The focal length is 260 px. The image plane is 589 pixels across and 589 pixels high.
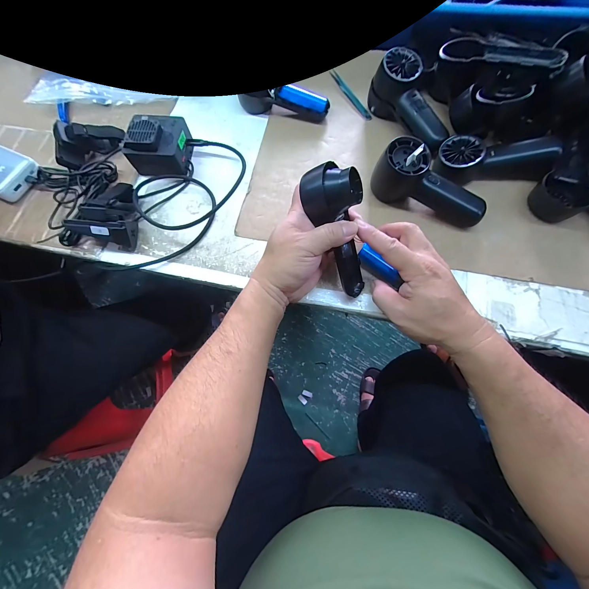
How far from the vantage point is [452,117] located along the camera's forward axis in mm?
381

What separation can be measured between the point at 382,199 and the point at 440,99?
21.4cm

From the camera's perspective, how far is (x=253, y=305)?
0.275 m

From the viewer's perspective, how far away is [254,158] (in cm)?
41.3

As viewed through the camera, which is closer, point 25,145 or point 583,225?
point 583,225

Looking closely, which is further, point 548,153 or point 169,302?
point 169,302

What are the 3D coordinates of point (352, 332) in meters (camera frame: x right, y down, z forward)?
(0.229, 0.152, 1.046)

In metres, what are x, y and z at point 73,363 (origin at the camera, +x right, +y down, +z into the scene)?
(-0.370, 0.116, 0.441)

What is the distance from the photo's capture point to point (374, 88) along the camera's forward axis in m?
0.399

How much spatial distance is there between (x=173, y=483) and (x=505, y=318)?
1.255ft

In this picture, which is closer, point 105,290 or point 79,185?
point 79,185

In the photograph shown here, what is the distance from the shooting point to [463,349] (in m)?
0.262

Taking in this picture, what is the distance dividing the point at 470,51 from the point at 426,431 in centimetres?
60.7

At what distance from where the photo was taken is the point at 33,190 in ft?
1.314

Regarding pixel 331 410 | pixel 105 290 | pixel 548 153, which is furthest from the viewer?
pixel 105 290

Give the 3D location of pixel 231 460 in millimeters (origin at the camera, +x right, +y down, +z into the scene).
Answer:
(-55, 147, 232)

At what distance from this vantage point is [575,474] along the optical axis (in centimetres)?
22.0

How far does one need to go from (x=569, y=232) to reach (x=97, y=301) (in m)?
1.385

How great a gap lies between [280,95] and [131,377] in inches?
22.95

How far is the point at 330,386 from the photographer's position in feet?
3.223

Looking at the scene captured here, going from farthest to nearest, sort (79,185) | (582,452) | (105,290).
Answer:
(105,290), (79,185), (582,452)

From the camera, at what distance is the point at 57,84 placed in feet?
1.470

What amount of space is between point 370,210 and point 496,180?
19.0 cm
